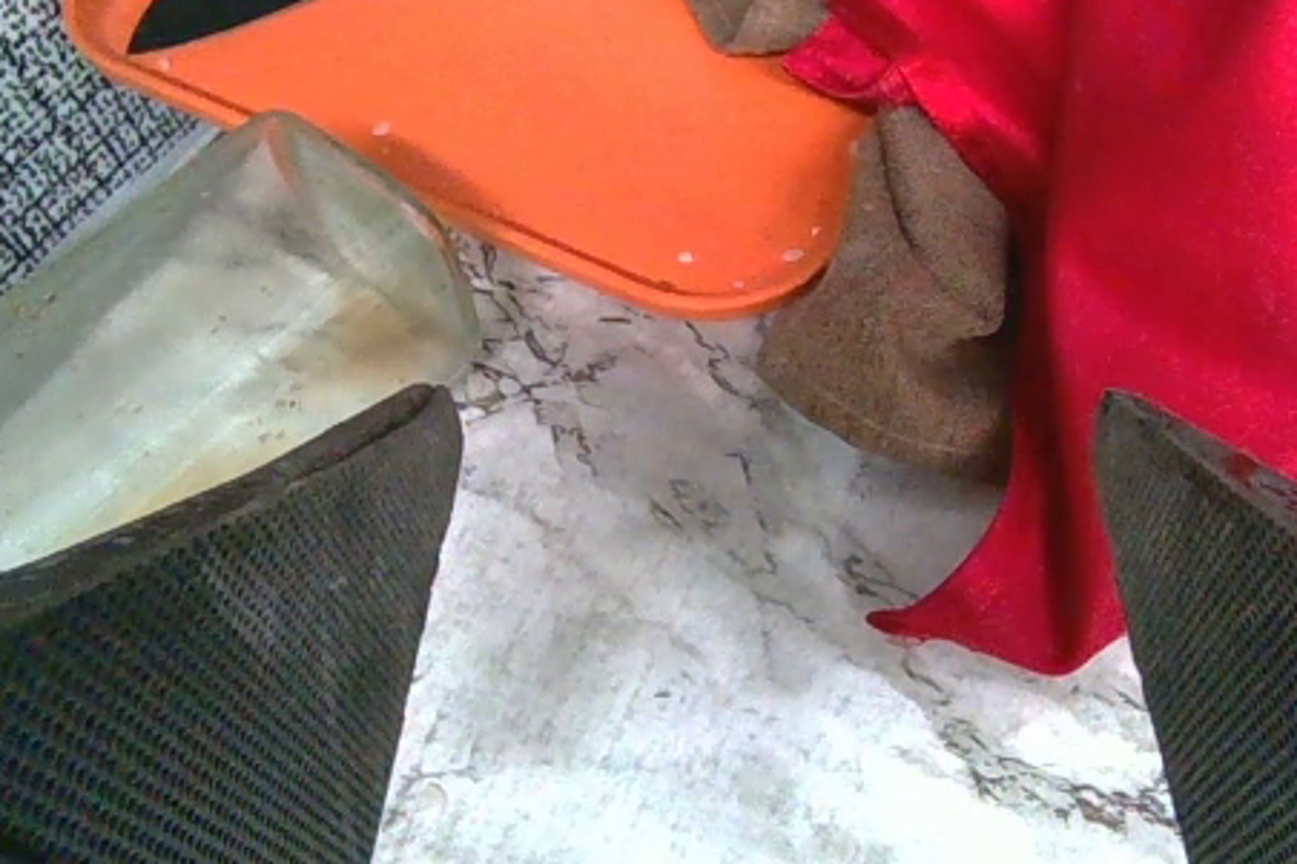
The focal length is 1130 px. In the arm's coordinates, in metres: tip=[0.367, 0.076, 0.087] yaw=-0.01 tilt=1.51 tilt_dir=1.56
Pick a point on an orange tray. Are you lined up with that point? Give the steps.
Orange tray: pixel (538, 84)
Where the gripper would land, going straight down: (725, 625)
Gap right in the picture ≈ -0.052 m
Gap up in the picture ≈ 0.137 m
Picture right, in the arm's axes = (cos(yaw), sin(yaw)) = (cos(-0.01), sin(-0.01)) = (1.000, -0.010)
Picture up, in the arm's axes = (-sin(yaw), cos(yaw)) = (0.010, 1.000)
Move = gap right × picture right + gap up × picture up = -0.052 × (1.000, -0.010) + 0.137 × (0.010, 1.000) = (-0.051, 0.138) m
New position = tip + move = (0.367, 0.076) + (-0.051, 0.138) = (0.316, 0.214) m
Length of the move = √((-0.051)² + 0.138²) = 0.147 m
Lined up (within 0.02 m)? 0.147 ≥ 0.02, so no
